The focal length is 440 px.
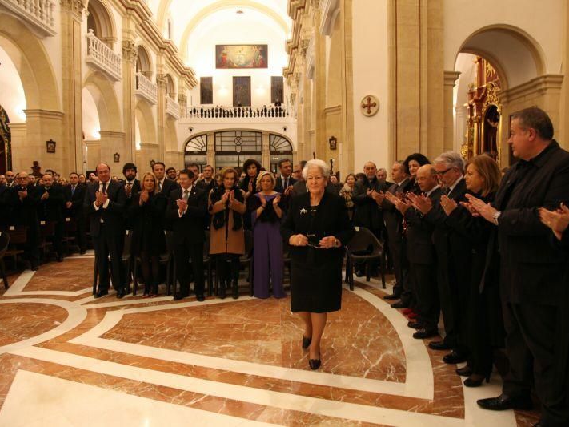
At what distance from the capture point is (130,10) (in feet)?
63.9

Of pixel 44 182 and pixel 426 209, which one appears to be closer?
pixel 426 209

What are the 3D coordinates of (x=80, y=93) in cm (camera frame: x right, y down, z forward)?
(-668, -393, 1469)

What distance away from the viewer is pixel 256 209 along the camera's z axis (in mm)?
6055

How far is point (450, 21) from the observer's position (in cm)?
915

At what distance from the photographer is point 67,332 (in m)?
4.78

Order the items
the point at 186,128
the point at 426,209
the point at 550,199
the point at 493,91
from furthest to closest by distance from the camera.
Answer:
the point at 186,128 > the point at 493,91 > the point at 426,209 > the point at 550,199

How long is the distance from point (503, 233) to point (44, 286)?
677cm

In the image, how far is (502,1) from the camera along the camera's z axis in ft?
29.9

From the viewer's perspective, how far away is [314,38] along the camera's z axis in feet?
46.1

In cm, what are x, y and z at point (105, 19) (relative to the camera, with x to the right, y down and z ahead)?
(-732, -791, 1832)

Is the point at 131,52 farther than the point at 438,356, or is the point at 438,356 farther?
the point at 131,52

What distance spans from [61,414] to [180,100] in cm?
2958

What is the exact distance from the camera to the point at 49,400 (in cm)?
328

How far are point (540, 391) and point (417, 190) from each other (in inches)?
101

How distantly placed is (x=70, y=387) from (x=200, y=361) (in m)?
1.02

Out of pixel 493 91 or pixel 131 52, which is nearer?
pixel 493 91

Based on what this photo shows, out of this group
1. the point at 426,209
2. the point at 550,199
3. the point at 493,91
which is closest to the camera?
the point at 550,199

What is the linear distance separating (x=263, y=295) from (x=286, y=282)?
107cm

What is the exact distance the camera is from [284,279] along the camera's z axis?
7.34 meters

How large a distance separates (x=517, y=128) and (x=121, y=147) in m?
18.6

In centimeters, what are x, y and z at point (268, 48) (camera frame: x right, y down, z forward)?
(-125, -1301, 3512)

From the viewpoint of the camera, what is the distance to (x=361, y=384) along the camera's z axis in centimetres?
340
